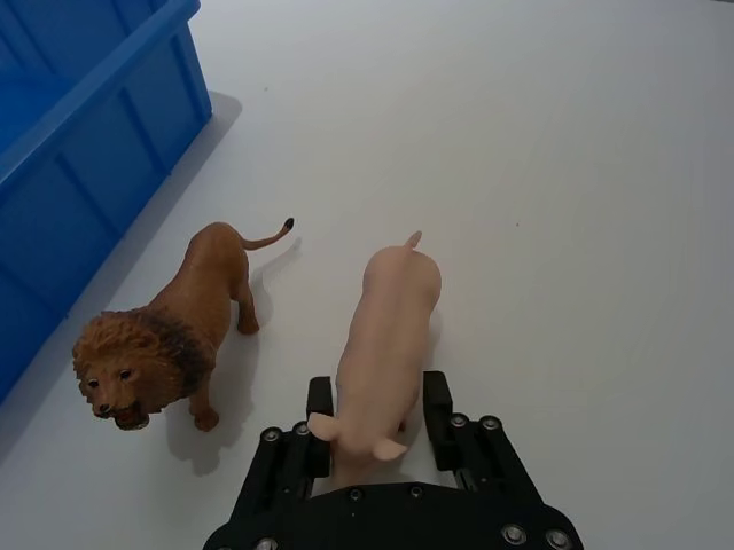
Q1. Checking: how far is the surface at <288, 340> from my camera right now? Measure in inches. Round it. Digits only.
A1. 8

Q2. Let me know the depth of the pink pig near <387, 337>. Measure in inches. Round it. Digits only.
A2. 6

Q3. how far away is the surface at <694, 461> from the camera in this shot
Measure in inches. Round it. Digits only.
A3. 7

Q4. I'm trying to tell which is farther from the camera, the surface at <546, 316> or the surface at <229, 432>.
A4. surface at <546, 316>

